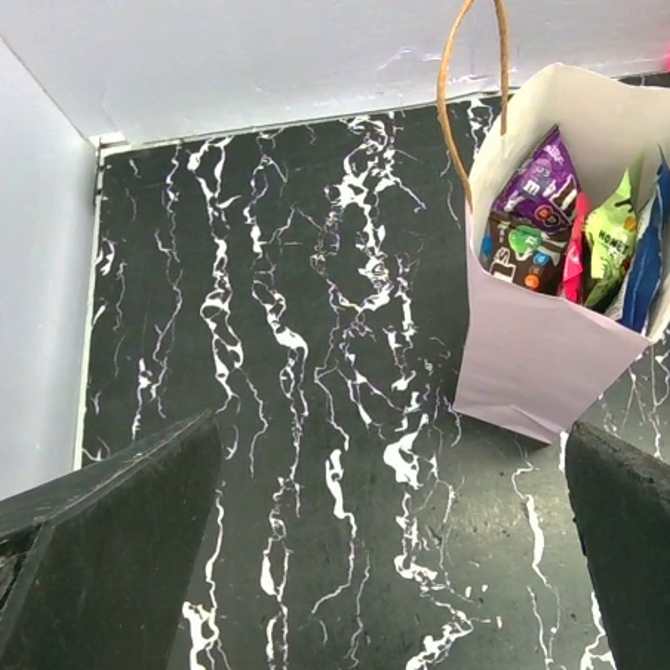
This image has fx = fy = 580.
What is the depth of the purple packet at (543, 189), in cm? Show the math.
Actual size ≈ 5.2 cm
Edges: (530, 223), (564, 142)
Size in the image = √((564 − 530)² + (223 − 142)²) = 88 px
Depth = focal length × actual size / size in the image = 580 × 5.2 / 88 = 34.3 cm
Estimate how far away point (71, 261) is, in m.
0.530
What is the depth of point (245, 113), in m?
0.578
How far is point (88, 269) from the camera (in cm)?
53.4
